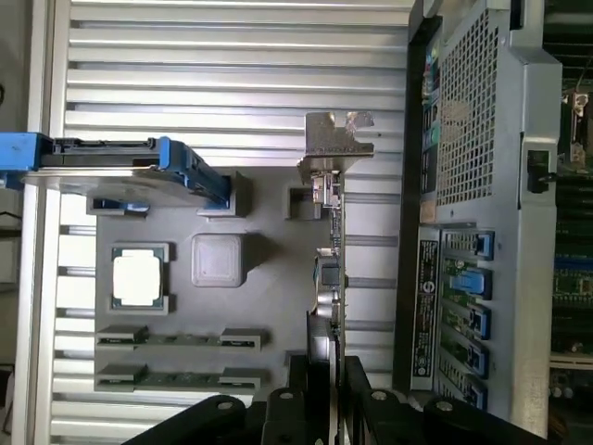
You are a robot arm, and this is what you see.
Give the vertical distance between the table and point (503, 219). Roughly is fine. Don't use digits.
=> fifteen centimetres
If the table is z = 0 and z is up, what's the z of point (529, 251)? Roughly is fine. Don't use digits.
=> seventeen centimetres
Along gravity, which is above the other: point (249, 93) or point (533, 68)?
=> point (533, 68)
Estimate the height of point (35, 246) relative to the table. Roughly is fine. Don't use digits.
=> zero centimetres
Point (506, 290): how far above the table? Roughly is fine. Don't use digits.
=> sixteen centimetres
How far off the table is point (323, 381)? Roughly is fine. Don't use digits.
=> twenty-one centimetres
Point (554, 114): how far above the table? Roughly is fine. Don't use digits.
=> seventeen centimetres
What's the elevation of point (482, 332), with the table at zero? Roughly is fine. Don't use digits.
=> fourteen centimetres
